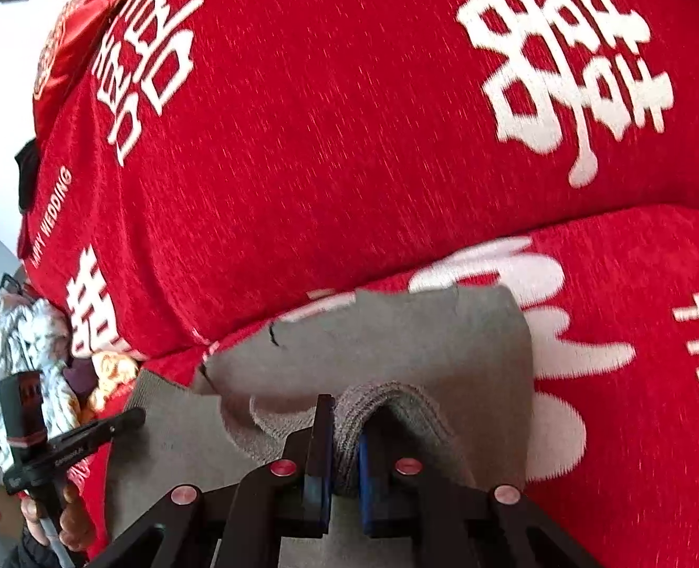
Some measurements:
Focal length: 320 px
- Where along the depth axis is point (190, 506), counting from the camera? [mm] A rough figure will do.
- Depth: 54 mm.
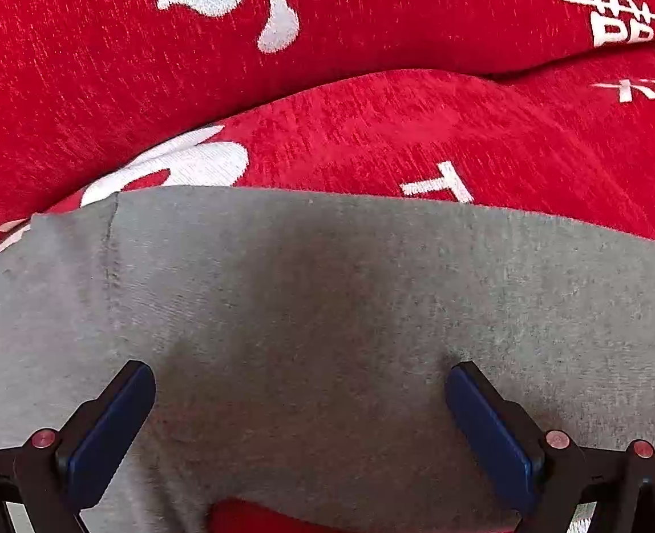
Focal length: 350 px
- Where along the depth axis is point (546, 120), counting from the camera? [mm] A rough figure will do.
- Depth: 211 mm.
